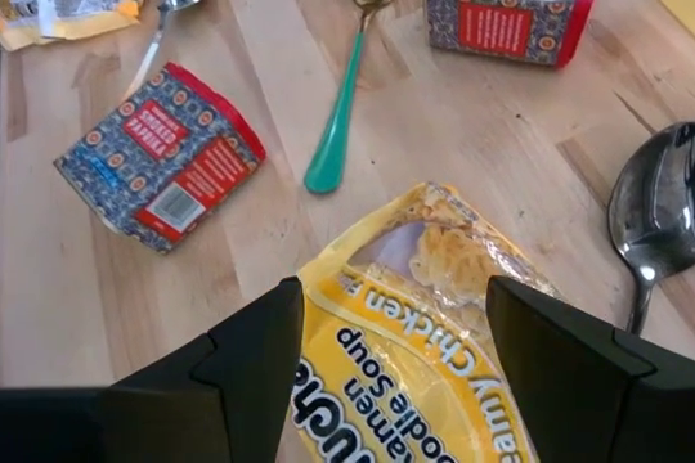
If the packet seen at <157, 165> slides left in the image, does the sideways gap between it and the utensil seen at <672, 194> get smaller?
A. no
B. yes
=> A
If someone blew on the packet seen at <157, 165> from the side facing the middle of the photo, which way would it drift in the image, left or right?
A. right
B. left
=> B
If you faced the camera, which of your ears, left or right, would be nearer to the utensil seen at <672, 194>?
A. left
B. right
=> A
